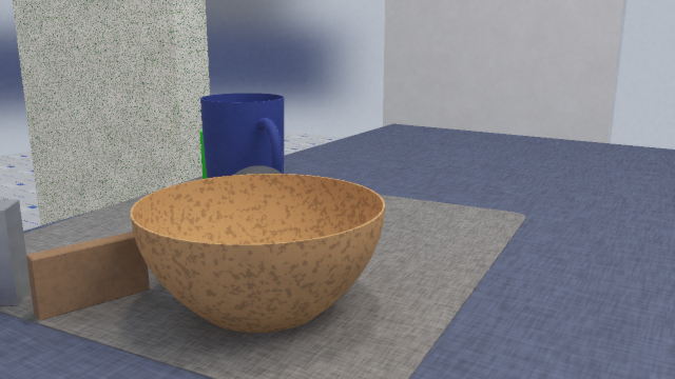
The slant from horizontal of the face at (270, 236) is 56 degrees.
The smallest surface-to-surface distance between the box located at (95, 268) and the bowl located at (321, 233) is 1.2 centimeters.
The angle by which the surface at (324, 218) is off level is 66 degrees.
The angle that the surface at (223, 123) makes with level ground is 89 degrees.
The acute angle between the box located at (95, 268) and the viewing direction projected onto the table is 49 degrees.
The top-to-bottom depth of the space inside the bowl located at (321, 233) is 6.8 centimeters.
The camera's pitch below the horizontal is 15 degrees.
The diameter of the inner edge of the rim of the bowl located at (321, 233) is 15.9 centimeters.
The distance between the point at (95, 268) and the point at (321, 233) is 16.0 centimeters.
